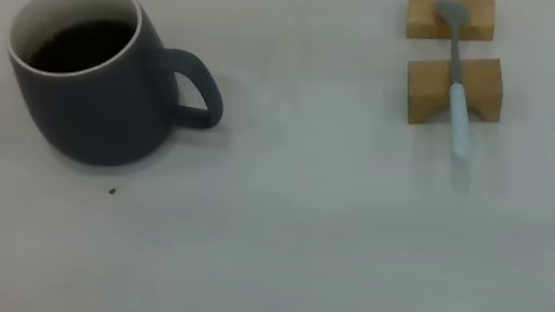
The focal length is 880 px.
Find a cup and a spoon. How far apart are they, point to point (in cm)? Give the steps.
Cup: at (99, 93), depth ≈ 53.2 cm
Spoon: at (455, 84), depth ≈ 57.6 cm
Difference in the image plane ≈ 22.1 cm
Depth difference = 57.6 − 53.2 = 4.4 cm
Total distance = √(difference in the image plane² + depth difference²) = √(22.1² + 4.4²) = 22.5 cm
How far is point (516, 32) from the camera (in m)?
0.635
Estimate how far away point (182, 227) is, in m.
0.557
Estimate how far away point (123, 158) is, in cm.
57.8
